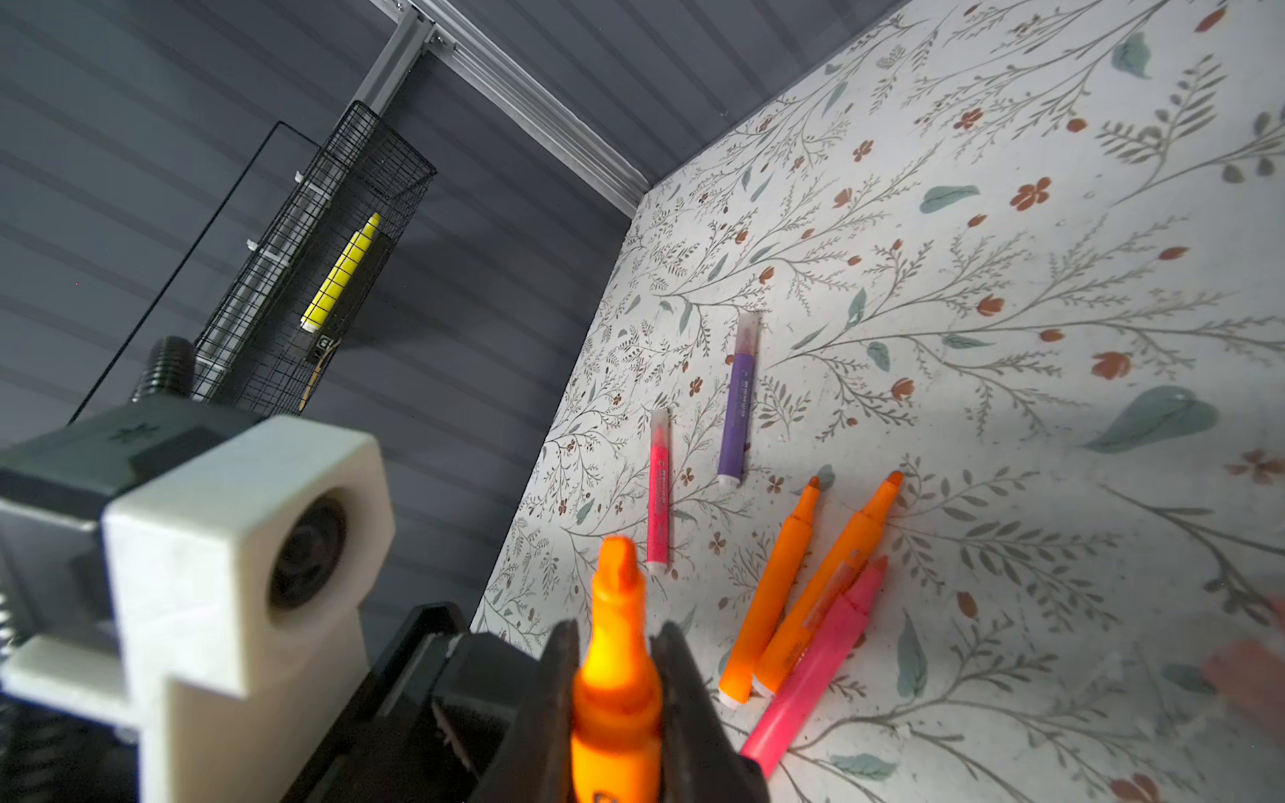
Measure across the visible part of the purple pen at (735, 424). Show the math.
Real size ≈ 13.3 cm
Edge pixels: (729, 486), (748, 313)
Size in pixels = √((748 - 729)² + (486 - 313)²) = 174 px
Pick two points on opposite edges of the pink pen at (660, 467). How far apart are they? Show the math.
Real size ≈ 13.2 cm
Edge pixels: (657, 569), (662, 407)
Size in pixels = √((662 - 657)² + (569 - 407)²) = 162 px
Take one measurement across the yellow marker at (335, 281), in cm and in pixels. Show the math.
Real size ≈ 12.4 cm
Edge pixels: (306, 330), (377, 213)
Size in pixels = √((377 - 306)² + (330 - 213)²) = 137 px
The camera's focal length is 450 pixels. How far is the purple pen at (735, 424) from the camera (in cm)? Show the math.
Distance from the camera = focal length · real size / size in pixels = 450 · 13.3 / 174 = 34.4 cm
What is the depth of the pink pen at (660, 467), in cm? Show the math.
Distance from the camera = focal length · real size / size in pixels = 450 · 13.2 / 162 = 36.7 cm
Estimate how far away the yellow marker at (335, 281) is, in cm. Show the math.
Distance from the camera = focal length · real size / size in pixels = 450 · 12.4 / 137 = 40.7 cm
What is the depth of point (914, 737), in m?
0.18
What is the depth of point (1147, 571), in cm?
14.7
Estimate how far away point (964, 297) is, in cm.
23.3
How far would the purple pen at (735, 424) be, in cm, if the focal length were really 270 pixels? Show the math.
Distance from the camera = focal length · real size / size in pixels = 270 · 13.3 / 174 = 20.6 cm
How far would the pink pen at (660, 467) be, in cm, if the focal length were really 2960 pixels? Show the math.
Distance from the camera = focal length · real size / size in pixels = 2960 · 13.2 / 162 = 241.2 cm
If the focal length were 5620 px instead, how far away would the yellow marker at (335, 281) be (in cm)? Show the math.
Distance from the camera = focal length · real size / size in pixels = 5620 · 12.4 / 137 = 508.7 cm
